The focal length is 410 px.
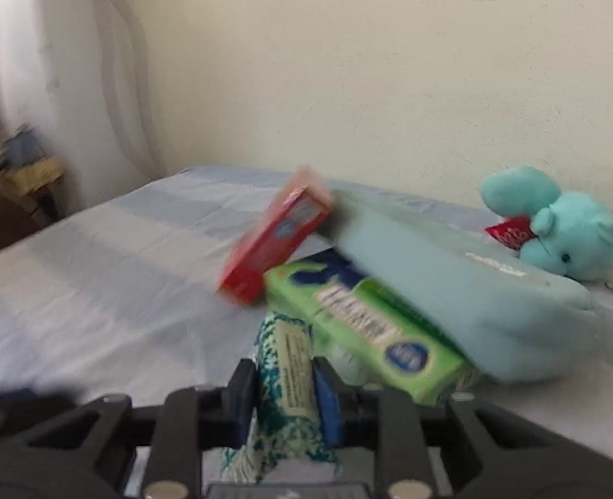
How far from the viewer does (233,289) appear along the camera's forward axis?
257mm

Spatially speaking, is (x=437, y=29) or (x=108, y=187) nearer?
(x=437, y=29)

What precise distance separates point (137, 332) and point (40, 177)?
477 mm

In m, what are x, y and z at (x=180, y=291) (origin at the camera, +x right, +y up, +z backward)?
(-0.090, -0.030, -0.285)

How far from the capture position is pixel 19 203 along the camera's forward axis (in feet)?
1.808

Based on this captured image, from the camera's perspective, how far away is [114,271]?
0.324m

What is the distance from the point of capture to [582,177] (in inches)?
12.05

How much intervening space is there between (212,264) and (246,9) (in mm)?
328

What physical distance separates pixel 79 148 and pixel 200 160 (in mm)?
209

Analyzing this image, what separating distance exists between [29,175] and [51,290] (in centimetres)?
35.8

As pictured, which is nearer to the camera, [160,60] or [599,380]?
[599,380]

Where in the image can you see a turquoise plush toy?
(561, 231)

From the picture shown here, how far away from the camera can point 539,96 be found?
0.301 meters

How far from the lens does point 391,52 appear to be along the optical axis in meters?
0.369

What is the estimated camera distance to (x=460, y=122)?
0.359 metres

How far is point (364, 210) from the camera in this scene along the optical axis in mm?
233

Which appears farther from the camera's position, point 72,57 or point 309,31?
point 72,57

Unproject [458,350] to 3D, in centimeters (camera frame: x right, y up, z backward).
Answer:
(6.7, -4.3, -16.9)

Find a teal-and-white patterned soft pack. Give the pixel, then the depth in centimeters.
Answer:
[284, 370], 12.7 centimeters
